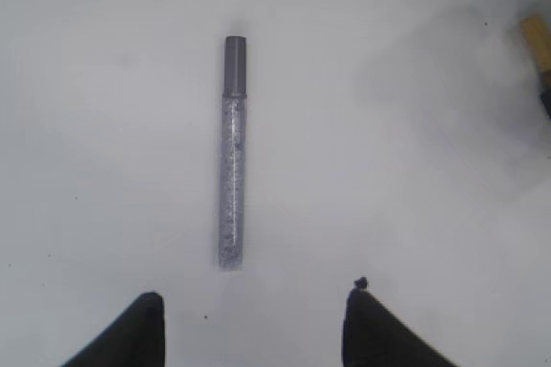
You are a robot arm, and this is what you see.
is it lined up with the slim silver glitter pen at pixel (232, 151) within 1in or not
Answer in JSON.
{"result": true}
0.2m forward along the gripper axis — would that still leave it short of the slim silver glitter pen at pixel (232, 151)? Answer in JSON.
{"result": false}
